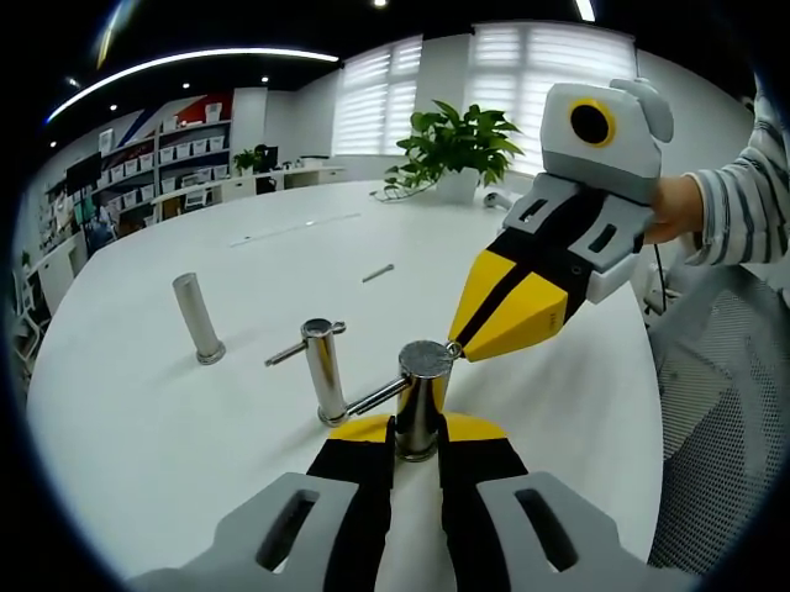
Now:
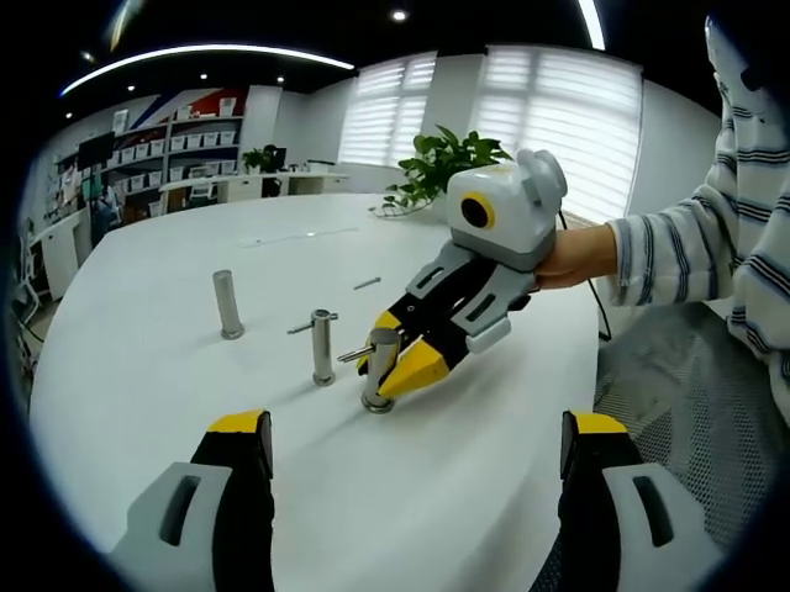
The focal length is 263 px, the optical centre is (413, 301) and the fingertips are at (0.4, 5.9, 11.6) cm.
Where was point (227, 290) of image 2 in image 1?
[193, 298]
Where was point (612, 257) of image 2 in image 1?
[699, 211]
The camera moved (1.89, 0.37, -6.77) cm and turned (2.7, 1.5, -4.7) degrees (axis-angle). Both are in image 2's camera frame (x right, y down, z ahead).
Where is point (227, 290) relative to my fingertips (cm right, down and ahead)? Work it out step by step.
Same point in image 1: (193, 298)
Lens distortion: too large to triangulate
Depth by eye ≈ 19.3 cm
Right of the camera ≈ -16.7 cm
Down from the camera ≈ -1.0 cm
From the fingertips = (right, down, depth) − fingertips = (-16.7, -1.0, 19.3) − (0.4, 5.9, 11.6) = (-17.1, -6.9, 7.7) cm
Would the fingertips close on that exact spot? no
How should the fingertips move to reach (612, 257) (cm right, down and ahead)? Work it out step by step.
Same point in image 1: (699, 211)
Lens distortion: too large to triangulate
Depth by eye ≈ 18.4 cm
Right of the camera ≈ 18.0 cm
Down from the camera ≈ -4.0 cm
From the fingertips = (right, down, depth) − fingertips = (18.0, -4.0, 18.4) − (0.4, 5.9, 11.6) = (17.6, -9.9, 6.8) cm
Would the fingertips close on that exact spot? no
